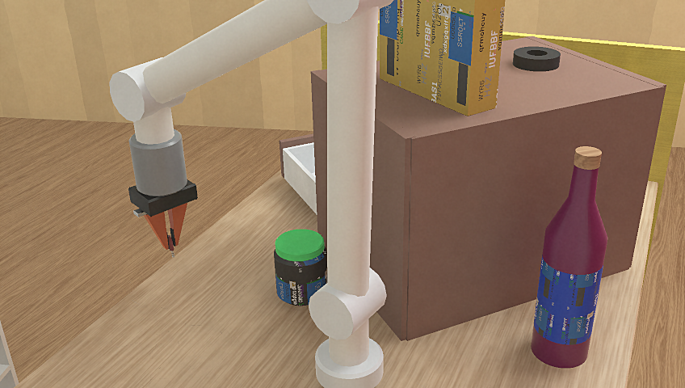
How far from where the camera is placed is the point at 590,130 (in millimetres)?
996

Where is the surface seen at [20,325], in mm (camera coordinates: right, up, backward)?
(-1121, -457, -2491)

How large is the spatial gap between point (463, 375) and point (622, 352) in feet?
0.752

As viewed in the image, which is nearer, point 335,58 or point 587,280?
point 335,58

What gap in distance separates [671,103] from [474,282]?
2.068ft

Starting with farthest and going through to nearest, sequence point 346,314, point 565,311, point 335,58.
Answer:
1. point 565,311
2. point 346,314
3. point 335,58

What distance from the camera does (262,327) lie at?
3.449 ft

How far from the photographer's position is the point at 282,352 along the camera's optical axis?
3.282 feet

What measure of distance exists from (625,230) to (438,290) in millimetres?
341

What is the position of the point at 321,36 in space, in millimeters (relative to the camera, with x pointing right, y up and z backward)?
(-47, 356, -1620)

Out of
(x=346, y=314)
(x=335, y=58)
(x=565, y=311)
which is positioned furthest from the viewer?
(x=565, y=311)

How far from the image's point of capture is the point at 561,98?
38.97 inches

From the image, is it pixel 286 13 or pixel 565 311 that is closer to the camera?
pixel 286 13

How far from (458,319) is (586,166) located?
0.314 metres

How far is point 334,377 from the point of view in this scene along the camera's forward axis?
910mm

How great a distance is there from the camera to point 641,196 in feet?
3.617

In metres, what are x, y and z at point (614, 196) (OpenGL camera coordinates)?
(0.409, -0.004, -1.076)

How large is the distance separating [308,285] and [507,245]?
0.300 metres

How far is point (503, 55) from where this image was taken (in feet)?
3.856

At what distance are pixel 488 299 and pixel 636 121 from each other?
1.092 feet

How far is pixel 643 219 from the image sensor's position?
1309mm

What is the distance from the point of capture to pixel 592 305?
3.028 ft
